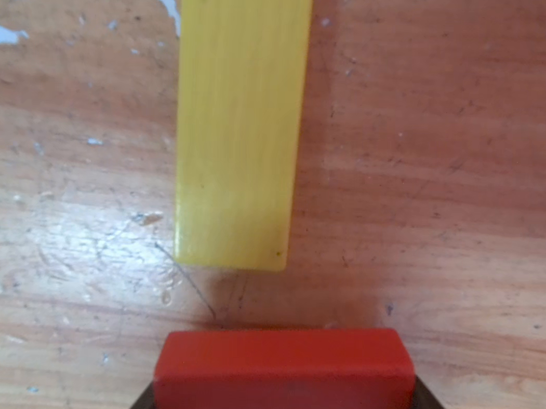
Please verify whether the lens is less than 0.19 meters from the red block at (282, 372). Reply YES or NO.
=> YES
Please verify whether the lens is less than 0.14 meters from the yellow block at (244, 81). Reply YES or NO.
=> YES
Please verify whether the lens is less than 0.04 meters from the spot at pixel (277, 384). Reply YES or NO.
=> NO
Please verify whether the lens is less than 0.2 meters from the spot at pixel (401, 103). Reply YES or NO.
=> YES
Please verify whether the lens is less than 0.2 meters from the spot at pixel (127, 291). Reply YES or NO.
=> YES
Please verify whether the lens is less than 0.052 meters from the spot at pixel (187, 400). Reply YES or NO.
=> NO
